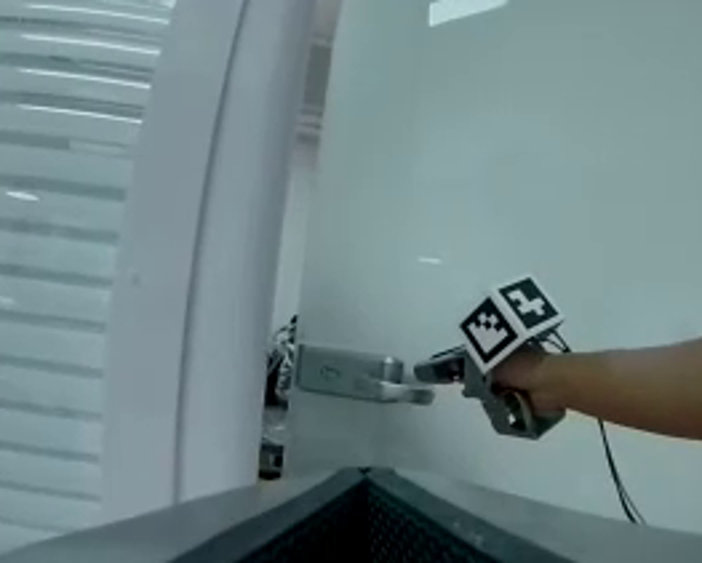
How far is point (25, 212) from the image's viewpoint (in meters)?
0.157

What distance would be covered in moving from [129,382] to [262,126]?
136 mm

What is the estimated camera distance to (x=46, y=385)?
0.160 meters

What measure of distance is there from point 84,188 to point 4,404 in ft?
0.368

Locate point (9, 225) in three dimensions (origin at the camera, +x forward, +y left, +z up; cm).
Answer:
(15.4, 16.0, 2.6)

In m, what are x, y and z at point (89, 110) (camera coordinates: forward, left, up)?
(0.163, 0.124, 0.081)

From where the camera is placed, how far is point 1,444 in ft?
0.501

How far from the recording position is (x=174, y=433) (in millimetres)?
170

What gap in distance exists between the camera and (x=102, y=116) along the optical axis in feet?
0.539

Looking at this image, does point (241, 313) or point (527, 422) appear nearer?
point (241, 313)

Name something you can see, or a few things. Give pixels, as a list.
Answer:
- handle (353,374)

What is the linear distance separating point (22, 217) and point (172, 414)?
4.59 inches

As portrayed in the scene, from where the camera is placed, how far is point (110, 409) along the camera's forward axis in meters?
0.167

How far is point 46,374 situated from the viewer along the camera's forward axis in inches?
6.30

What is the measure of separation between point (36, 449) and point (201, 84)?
0.195 meters

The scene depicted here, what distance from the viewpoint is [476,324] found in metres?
0.419

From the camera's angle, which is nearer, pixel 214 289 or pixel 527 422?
pixel 214 289
